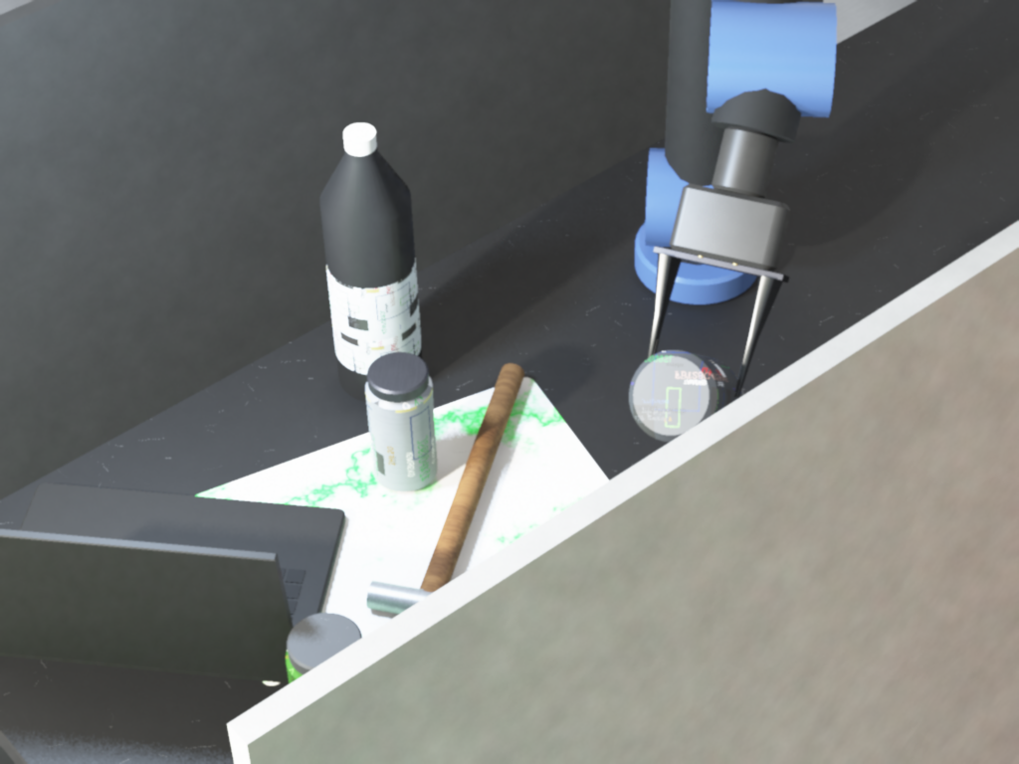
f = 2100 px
(1) please estimate depth for the bottle at (x=369, y=260)
Solution: 2.02 meters from the camera.
(2) Looking at this photo, what's the depth of the jar at (x=679, y=392)?
Solution: Close to 1.88 meters.
(3) Find the depth of the hammer at (x=460, y=503).
Solution: Close to 2.01 meters.
(4) At what distance from the camera does pixel (x=120, y=534) appear?
Solution: 2.01 meters or so.
